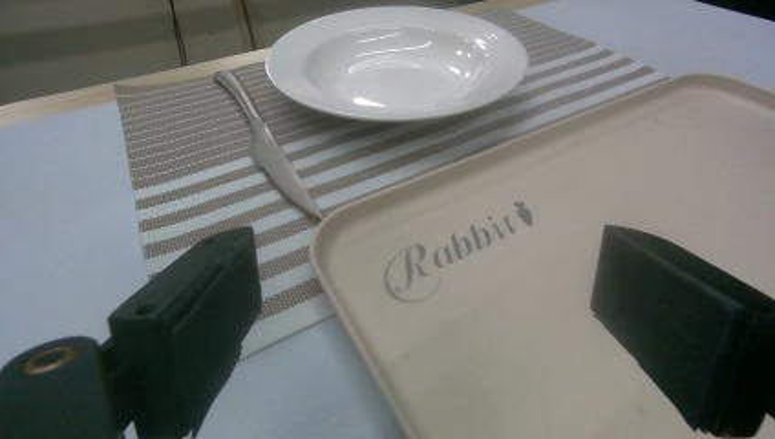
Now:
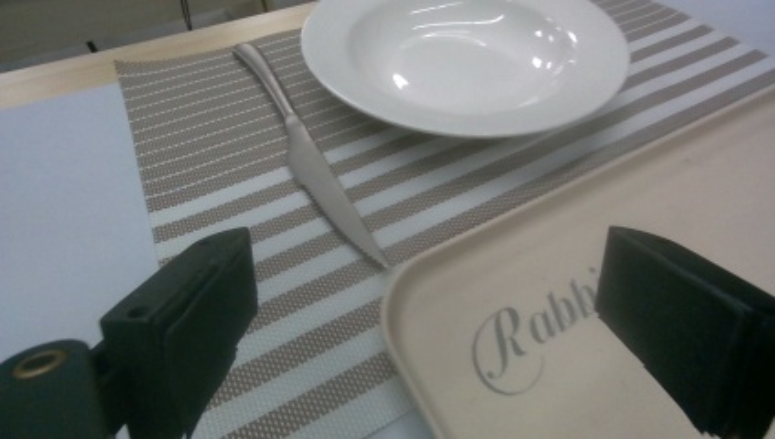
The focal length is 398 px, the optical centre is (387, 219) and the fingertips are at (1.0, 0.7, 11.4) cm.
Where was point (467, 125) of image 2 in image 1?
[399, 113]
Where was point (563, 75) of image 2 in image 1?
[478, 79]
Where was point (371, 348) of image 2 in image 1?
[304, 276]
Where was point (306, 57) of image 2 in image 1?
[268, 72]
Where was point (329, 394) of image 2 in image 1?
[267, 306]
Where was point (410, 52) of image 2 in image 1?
[357, 72]
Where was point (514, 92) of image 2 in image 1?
[438, 95]
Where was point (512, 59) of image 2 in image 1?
[439, 74]
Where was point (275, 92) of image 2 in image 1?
[245, 104]
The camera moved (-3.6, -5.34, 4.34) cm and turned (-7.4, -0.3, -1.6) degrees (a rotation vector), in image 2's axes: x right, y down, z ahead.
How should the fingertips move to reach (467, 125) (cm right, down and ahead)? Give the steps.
In image 1: (399, 113)
Lens distortion: small
Corrected for the turn = (399, 113) rotated by (7.4, 0.3, 1.6) degrees = (405, 56)
Shift in y = 56 - 125 = -69 px
Pixels from centre = 56 - 219 = -163 px
Depth = (focal length * move down - pixels from centre * move ahead) / shift = (398 * (-5.34) - (-163) * 4.34) / (-69) = (-2125.32 - (-707.42)) / (-69) = -1417.9 / (-69) = 20.5 cm
Right of the camera = (x - centre x) * depth / focal length = (467 - 387) * 20.5 / 398 = 4.1 cm
Down from the camera = (y - centre y) * depth / focal length = (125 - 219) * 20.5 / 398 = -4.8 cm
From the fingertips = (right, down, depth) - fingertips = (4.1, -4.8, 20.5) - (1.0, 0.7, 11.4) = (3.1, -5.5, 9.1) cm
Between the fingers? no
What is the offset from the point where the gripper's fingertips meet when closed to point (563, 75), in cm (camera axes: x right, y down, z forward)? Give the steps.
In image 1: (478, 79)
Lens distortion: small
Corrected for the turn = (478, 79) rotated by (7.4, 0.3, 1.6) degrees = (490, 21)
Shift in x = 490 - 563 = -73 px
Pixels from centre = 490 - 387 = 103 px
Depth = (focal length * move right - pixels from centre * move ahead) / shift = (398 * (-3.6) - 103 * 4.34) / (-73) = (-1432.8 - 447.02) / (-73) = -1879.82 / (-73) = 25.8 cm
Right of the camera = (x - centre x) * depth / focal length = (563 - 387) * 25.8 / 398 = 11.4 cm
Down from the camera = (y - centre y) * depth / focal length = (75 - 219) * 25.8 / 398 = -9.3 cm
From the fingertips = (right, down, depth) - fingertips = (11.4, -9.3, 25.8) - (1.0, 0.7, 11.4) = (10.4, -10.0, 14.4) cm
Between the fingers? no
